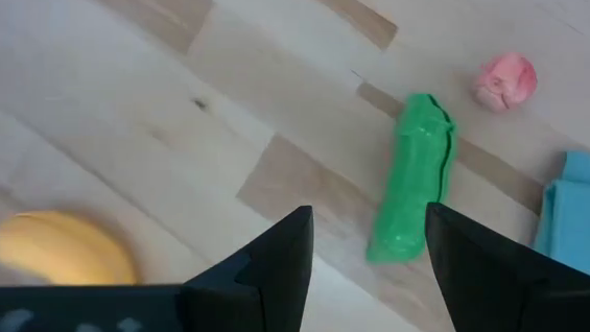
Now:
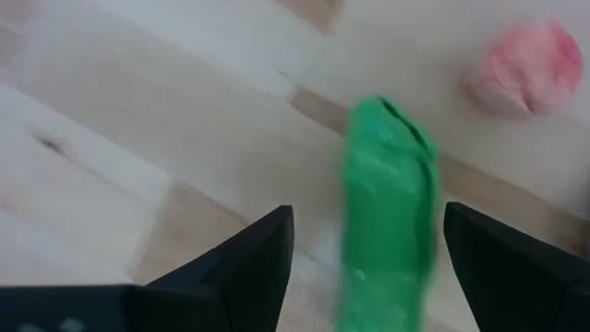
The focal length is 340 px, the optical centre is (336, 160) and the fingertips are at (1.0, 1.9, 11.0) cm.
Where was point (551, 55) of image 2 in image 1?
[518, 75]
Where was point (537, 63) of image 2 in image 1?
[509, 78]
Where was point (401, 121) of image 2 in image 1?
[438, 108]
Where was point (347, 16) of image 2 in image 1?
[399, 40]
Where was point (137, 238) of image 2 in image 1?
[247, 170]
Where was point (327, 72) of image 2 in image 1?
[383, 74]
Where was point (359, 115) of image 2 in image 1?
[411, 102]
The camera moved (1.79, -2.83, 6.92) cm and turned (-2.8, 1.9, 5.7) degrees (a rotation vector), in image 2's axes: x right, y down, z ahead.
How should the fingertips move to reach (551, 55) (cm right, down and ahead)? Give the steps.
Same point in image 1: (518, 75)
Lens distortion: small
Corrected for the turn = (518, 75) rotated by (2.8, -1.9, -5.7) degrees = (496, 42)
Parallax in x = 496 - 551 = -55 px
Pixels from centre = 496 - 336 = 160 px
Depth = (focal length × move right - pixels from centre × move ahead) / parallax = (340 × 1.79 - 160 × 6.92) / (-55) = (608.6 - 1107.2) / (-55) = -498.6 / (-55) = 9.1 cm
Right of the camera = (x - centre x) × depth / focal length = (551 - 336) × 9.1 / 340 = 5.8 cm
Down from the camera = (y - centre y) × depth / focal length = (55 - 160) × 9.1 / 340 = -2.8 cm
From the fingertips = (right, down, depth) - fingertips = (5.8, -2.8, 9.1) - (1.0, 1.9, 11.0) = (4.8, -4.7, -1.9) cm
Between the fingers? no
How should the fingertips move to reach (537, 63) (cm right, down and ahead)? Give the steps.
Same point in image 1: (509, 78)
Lens distortion: small
Corrected for the turn = (509, 78) rotated by (2.8, -1.9, -5.7) degrees = (488, 45)
Parallax in x = 488 - 537 = -49 px
Pixels from centre = 488 - 336 = 152 px
Depth = (focal length × move right - pixels from centre × move ahead) / parallax = (340 × 1.79 - 152 × 6.92) / (-49) = (608.6 - 1051.84) / (-49) = -443.24 / (-49) = 9.0 cm
Right of the camera = (x - centre x) × depth / focal length = (537 - 336) × 9.0 / 340 = 5.3 cm
Down from the camera = (y - centre y) × depth / focal length = (63 - 160) × 9.0 / 340 = -2.6 cm
From the fingertips = (right, down, depth) - fingertips = (5.3, -2.6, 9.0) - (1.0, 1.9, 11.0) = (4.3, -4.5, -2.0) cm
Between the fingers? no
